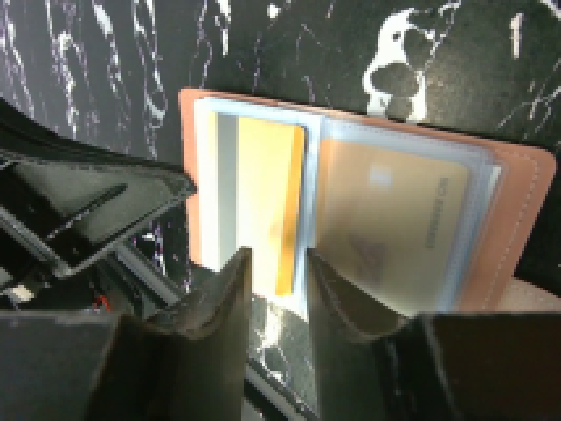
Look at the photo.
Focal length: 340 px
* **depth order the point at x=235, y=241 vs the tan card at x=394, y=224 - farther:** point at x=235, y=241
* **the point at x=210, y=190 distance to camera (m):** 0.181
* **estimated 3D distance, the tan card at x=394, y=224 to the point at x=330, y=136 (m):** 0.041
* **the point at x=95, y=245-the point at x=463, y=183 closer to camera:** point at x=463, y=183
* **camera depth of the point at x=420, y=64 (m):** 0.110
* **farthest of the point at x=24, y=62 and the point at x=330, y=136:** point at x=24, y=62
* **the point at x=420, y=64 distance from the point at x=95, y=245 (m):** 0.184
